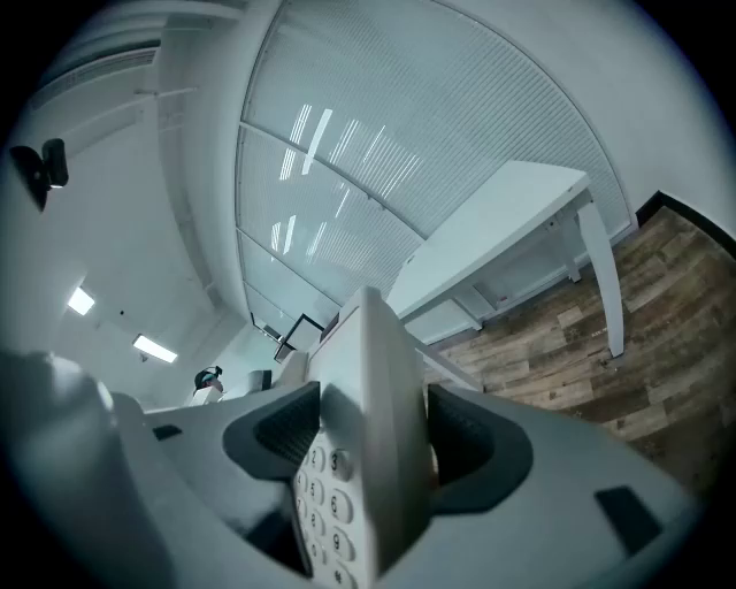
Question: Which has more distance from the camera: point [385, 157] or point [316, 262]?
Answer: Between point [316, 262] and point [385, 157], the greater distance from the camera belongs to point [316, 262].

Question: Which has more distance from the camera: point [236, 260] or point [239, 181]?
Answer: Between point [239, 181] and point [236, 260], the greater distance from the camera belongs to point [236, 260].

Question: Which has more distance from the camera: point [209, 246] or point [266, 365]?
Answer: Between point [266, 365] and point [209, 246], the greater distance from the camera belongs to point [266, 365].

